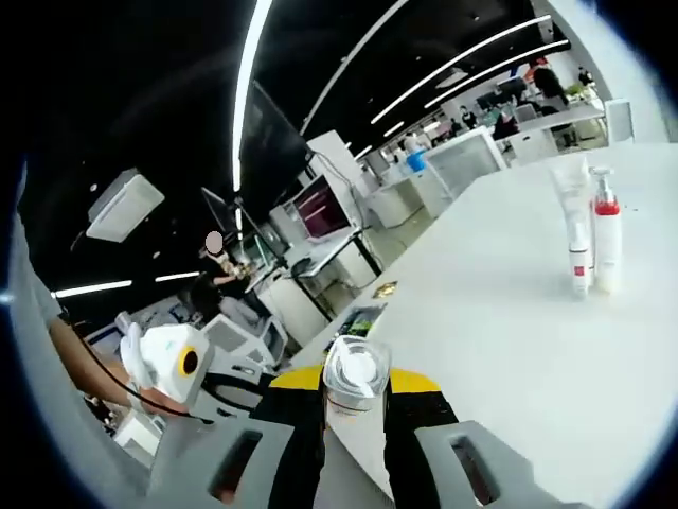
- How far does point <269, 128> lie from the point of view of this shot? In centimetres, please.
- Roughly 61.5 cm.
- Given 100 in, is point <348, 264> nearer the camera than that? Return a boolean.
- true
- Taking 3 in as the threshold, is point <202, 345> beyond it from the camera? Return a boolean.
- true
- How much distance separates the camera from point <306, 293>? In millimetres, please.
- It's roughly 1698 mm from the lens.
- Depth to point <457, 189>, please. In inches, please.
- I'd estimate 46.6 in.
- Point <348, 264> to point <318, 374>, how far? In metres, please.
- Best guess: 2.069 m.
